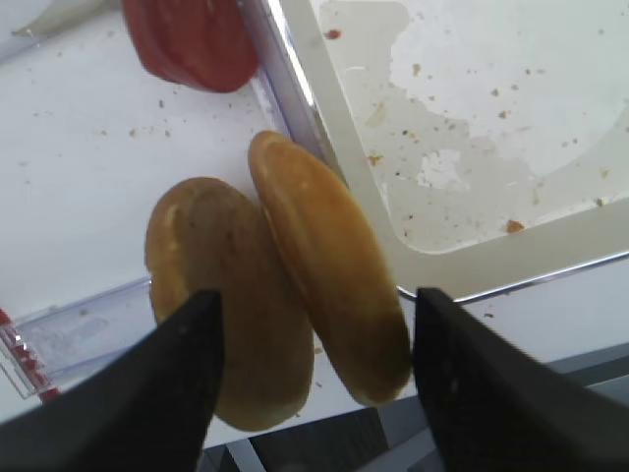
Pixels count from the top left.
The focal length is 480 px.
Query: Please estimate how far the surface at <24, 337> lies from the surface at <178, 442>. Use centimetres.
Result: Approx. 18.9cm.
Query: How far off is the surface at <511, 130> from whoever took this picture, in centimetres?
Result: Approx. 18.3cm.
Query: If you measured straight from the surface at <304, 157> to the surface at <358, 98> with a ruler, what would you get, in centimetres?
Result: Approx. 6.9cm.
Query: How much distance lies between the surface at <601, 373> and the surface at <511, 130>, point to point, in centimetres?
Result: Approx. 12.4cm.
